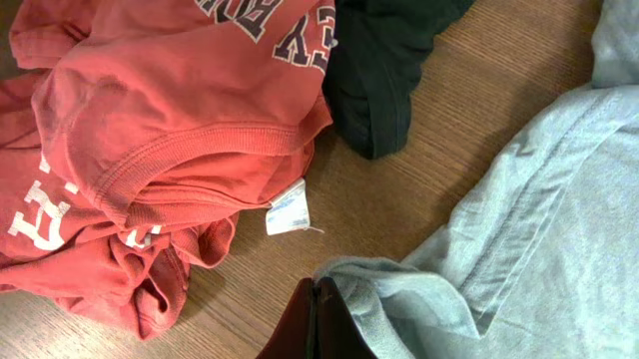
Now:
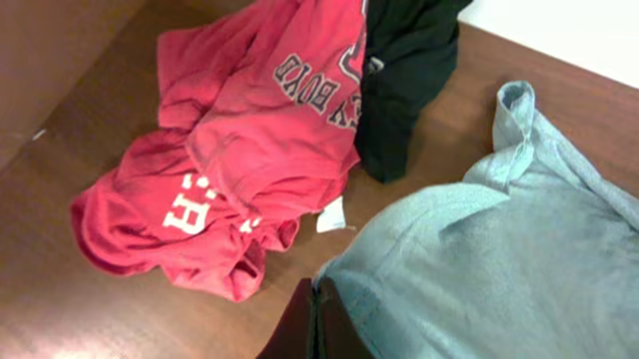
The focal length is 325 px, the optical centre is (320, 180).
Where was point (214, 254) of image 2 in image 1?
[92, 279]
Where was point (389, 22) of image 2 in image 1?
out of view
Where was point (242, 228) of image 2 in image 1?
[128, 242]
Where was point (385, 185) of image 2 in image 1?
[375, 162]
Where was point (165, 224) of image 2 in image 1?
[12, 232]
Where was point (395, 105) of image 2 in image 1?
[395, 26]
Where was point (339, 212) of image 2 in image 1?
[302, 205]
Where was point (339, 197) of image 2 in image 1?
[300, 183]
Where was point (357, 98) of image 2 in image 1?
[328, 13]
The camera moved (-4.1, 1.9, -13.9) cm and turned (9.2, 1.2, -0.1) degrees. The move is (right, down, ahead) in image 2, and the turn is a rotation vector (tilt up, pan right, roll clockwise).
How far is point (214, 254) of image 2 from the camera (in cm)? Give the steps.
In image 1: (92, 279)
Lens distortion: small
Without the rotation = (92, 279) rotated by (-9.2, -1.2, 0.1) degrees = (66, 341)
Disparity in x = 66 - 214 = -148 px
Pixels from centre = 66 - 320 = -254 px
Depth = (focal length × move right - pixels from centre × move ahead) / disparity = (325 × (-4.1) - (-254) × (-13.9)) / (-148) = (-1332.5 - 3530.6) / (-148) = -4863.1 / (-148) = 32.9 cm
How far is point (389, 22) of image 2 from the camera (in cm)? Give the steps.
In image 1: out of view, so can't triangulate
Estimated depth ≈ 38.5 cm
